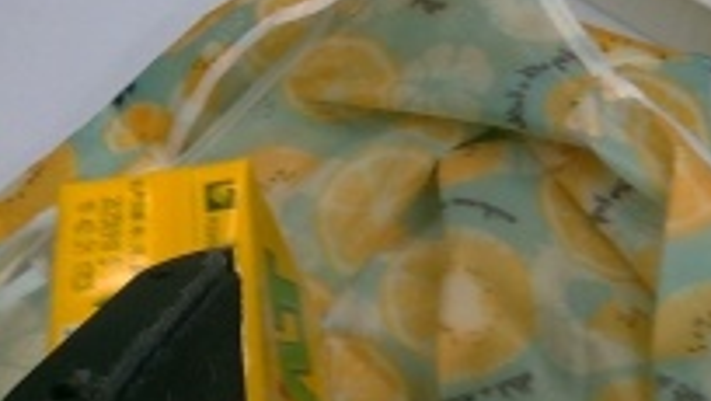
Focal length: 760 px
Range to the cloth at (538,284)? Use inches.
8.1 in
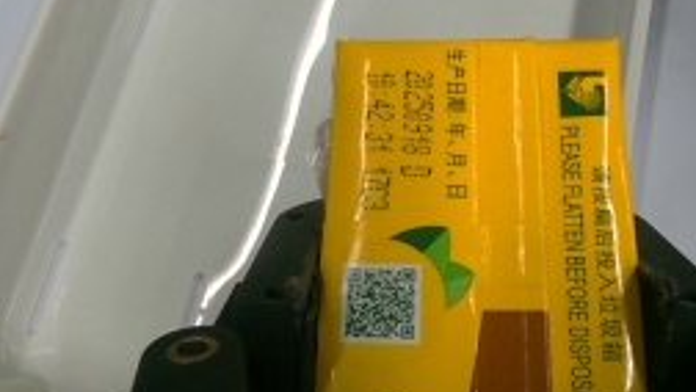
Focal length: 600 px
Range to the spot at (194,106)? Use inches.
9.5 in
